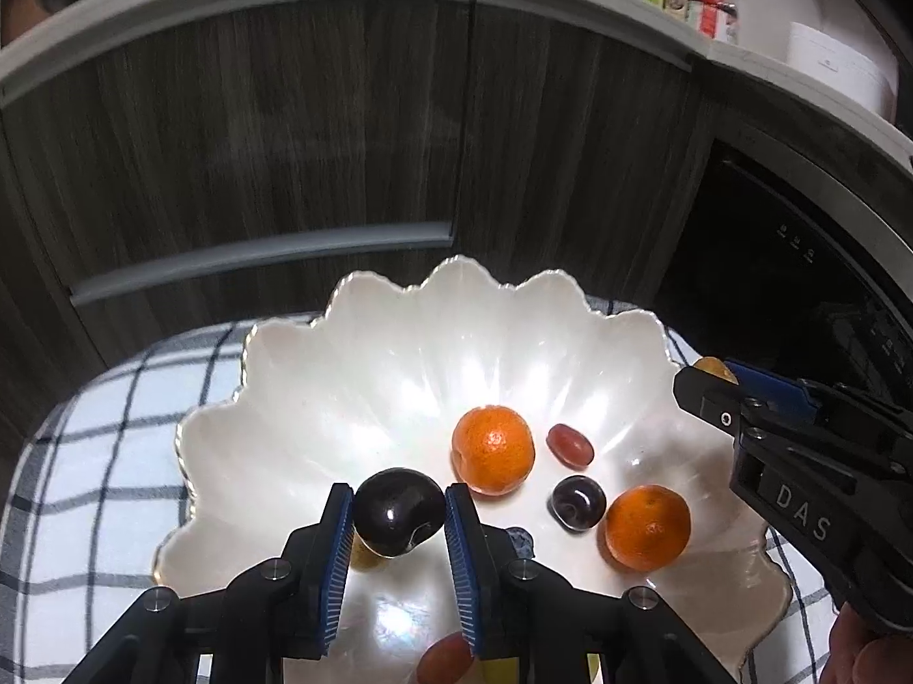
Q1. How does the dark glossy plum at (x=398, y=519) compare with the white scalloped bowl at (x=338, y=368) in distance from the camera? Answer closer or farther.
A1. closer

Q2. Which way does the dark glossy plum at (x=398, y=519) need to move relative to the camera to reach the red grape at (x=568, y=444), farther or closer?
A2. farther

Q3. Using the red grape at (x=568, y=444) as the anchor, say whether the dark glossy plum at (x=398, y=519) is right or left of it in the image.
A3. left

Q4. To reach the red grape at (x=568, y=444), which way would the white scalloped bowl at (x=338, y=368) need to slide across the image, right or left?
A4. right

